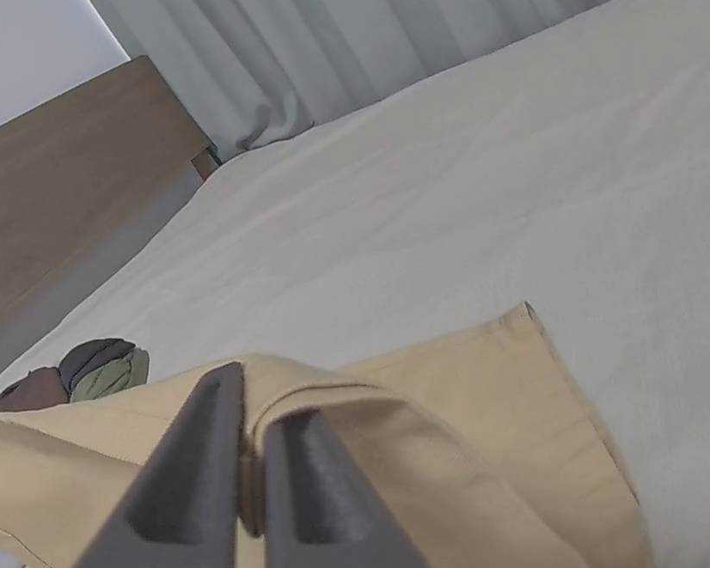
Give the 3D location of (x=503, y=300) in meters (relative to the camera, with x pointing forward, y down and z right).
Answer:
(0.396, 0.017, 0.127)

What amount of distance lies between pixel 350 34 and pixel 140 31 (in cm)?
68.2

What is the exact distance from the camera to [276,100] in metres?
1.249

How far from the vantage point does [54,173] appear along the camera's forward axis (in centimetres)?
96.8

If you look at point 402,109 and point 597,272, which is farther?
point 402,109

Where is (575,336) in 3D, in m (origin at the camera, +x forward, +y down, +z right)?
(0.330, 0.044, 0.160)

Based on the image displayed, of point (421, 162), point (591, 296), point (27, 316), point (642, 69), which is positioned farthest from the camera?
point (27, 316)

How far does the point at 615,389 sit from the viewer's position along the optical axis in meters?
0.282

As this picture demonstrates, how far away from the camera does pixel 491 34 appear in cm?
94.8

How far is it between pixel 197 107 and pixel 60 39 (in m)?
0.503

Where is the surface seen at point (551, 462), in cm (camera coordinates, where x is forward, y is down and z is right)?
(27.1, 11.0, 11.8)

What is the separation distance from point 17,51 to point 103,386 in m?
1.070

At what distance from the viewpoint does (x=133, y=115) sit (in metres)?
1.175

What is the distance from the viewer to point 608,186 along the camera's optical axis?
0.419 m

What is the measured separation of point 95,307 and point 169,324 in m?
0.332

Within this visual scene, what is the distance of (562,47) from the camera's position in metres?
0.744

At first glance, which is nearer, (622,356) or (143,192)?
(622,356)

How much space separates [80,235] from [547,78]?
1112 mm

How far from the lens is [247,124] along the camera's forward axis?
1.287m

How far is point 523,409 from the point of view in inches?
12.18

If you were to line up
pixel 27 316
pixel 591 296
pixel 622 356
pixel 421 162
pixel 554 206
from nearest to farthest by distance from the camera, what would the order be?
pixel 622 356 → pixel 591 296 → pixel 554 206 → pixel 421 162 → pixel 27 316

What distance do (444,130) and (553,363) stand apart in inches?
20.72

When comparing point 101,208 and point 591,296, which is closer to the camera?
point 591,296
